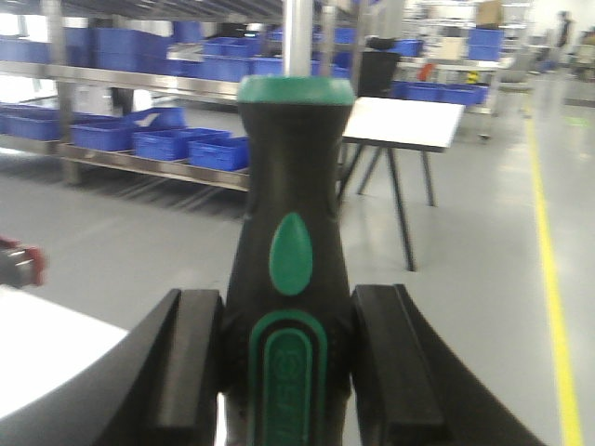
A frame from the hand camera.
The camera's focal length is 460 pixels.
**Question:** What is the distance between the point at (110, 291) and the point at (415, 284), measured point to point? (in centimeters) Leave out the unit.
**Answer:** 141.4

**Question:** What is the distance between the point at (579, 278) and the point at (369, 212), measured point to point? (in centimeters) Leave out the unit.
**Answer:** 119.9

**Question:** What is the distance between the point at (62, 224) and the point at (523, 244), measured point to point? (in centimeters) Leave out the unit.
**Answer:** 266.8

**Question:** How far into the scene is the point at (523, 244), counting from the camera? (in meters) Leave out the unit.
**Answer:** 2.631

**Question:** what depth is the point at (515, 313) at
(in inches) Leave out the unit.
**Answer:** 79.1

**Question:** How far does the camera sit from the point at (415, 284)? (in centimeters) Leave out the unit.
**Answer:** 219.8

